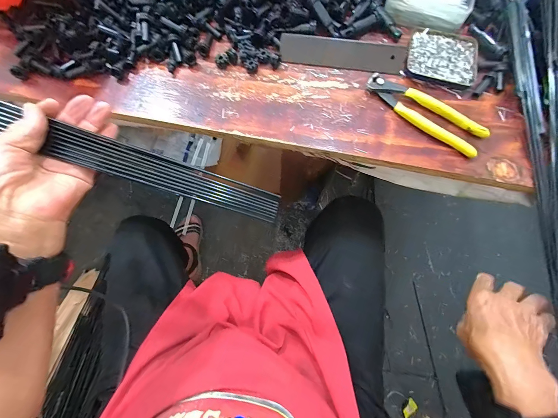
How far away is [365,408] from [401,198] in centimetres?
86.3

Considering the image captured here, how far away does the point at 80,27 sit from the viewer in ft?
1.316

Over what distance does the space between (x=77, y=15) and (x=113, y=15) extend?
0.054 m

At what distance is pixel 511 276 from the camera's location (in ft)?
3.081

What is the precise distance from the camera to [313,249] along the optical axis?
1.617 ft

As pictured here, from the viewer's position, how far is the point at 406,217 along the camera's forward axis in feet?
3.560

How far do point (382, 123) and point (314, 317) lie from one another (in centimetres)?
29.7

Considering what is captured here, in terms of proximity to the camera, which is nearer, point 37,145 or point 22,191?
point 22,191

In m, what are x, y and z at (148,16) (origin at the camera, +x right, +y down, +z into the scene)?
(-0.189, -0.279, 0.393)

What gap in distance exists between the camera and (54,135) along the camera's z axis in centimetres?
26.1

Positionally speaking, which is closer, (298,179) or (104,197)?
(298,179)

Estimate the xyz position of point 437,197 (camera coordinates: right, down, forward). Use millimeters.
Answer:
(617, -46, 1060)

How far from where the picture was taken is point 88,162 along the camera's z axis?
0.271m

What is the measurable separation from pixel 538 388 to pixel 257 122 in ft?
1.371

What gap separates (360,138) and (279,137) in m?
0.107

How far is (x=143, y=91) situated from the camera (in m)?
0.390

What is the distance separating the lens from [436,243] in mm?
1039

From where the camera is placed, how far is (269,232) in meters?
1.036

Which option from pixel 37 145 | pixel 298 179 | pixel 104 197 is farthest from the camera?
pixel 104 197

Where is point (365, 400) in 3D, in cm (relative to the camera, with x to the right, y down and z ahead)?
(12.5, 27.5, 39.1)

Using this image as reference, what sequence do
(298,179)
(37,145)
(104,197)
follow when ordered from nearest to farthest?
(37,145)
(298,179)
(104,197)

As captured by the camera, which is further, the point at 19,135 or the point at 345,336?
the point at 345,336

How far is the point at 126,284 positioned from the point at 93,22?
41.5 centimetres
